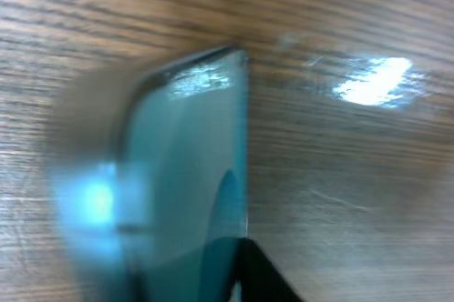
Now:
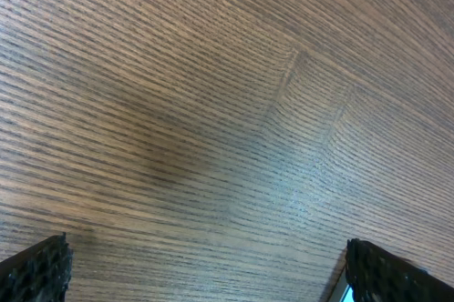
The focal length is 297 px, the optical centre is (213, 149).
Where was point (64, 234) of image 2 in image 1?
moved
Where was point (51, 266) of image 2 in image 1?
on the gripper
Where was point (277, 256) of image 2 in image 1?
out of view
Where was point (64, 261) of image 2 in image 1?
on the gripper
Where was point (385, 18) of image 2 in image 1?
out of view
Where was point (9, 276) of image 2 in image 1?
on the gripper
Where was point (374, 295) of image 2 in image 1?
on the gripper
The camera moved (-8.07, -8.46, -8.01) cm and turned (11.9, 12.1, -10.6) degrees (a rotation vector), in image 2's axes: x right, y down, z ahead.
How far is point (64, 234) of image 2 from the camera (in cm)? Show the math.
Same point in image 1: it moved, so can't triangulate
Depth by eye ≈ 10.8 cm
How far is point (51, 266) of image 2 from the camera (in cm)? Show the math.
Same point in image 1: it moves with the camera, so can't triangulate
Depth by eye ≈ 8.5 cm
